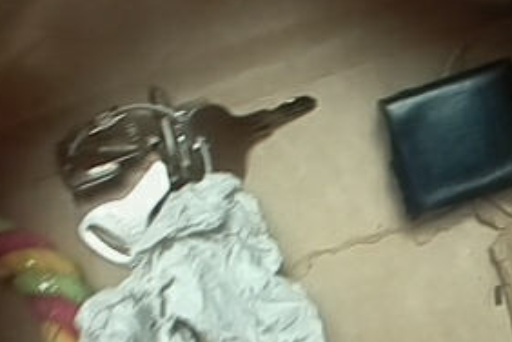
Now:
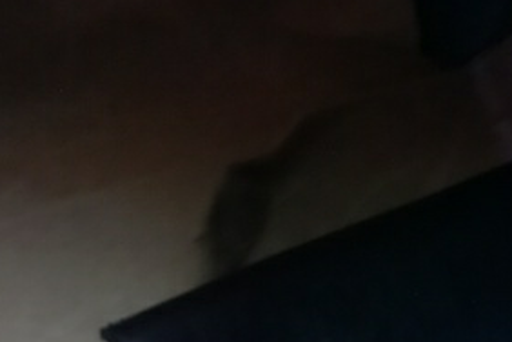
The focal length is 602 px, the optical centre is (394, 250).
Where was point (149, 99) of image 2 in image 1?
[417, 22]
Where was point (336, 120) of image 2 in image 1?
[482, 31]
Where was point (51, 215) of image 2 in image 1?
[387, 62]
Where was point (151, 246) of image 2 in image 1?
[419, 74]
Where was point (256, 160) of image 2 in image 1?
[453, 46]
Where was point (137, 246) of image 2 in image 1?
[414, 74]
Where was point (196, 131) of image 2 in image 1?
[433, 34]
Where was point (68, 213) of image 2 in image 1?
[392, 62]
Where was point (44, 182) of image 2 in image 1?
[384, 51]
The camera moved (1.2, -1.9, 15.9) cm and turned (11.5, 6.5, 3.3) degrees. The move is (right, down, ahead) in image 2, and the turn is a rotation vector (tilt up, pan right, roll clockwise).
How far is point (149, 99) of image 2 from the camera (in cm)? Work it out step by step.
Match in image 1: (417, 22)
Lens distortion: small
Corrected for the turn = (417, 22) rotated by (-11.5, -6.5, -3.3) degrees = (340, 153)
Disparity in x = 340 - 149 = 191 px
Pixels from centre = 340 - 394 = -54 px
Depth = (focal length * move right - pixels from centre * move ahead) / disparity = (602 * 1.2 - (-54) * 15.9) / 191 = (722.4 - (-858.6)) / 191 = 1581 / 191 = 8.3 cm
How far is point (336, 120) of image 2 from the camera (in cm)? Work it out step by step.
Match in image 1: (482, 31)
Lens distortion: small
Corrected for the turn = (482, 31) rotated by (-11.5, -6.5, -3.3) degrees = (402, 159)
Disparity in x = 402 - 336 = 66 px
Pixels from centre = 402 - 394 = 8 px
Depth = (focal length * move right - pixels from centre * move ahead) / disparity = (602 * 1.2 - 8 * 15.9) / 66 = (722.4 - 127.2) / 66 = 595.2 / 66 = 9.0 cm
